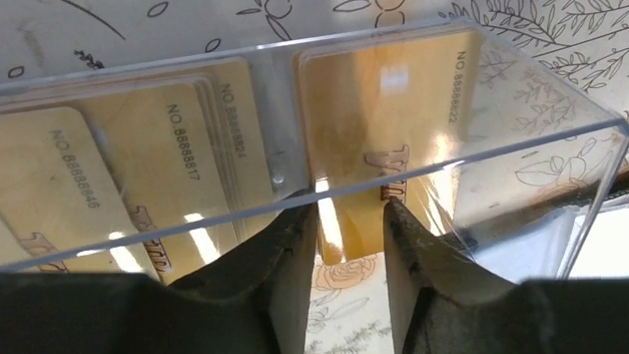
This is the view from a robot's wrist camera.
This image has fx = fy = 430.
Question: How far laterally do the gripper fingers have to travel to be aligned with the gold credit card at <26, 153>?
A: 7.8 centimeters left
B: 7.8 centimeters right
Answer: A: 7.8 centimeters left

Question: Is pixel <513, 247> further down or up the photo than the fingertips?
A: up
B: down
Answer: B: down

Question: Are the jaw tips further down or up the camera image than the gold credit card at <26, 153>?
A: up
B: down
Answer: B: down

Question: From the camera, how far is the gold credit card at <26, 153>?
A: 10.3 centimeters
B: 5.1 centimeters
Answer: A: 10.3 centimeters

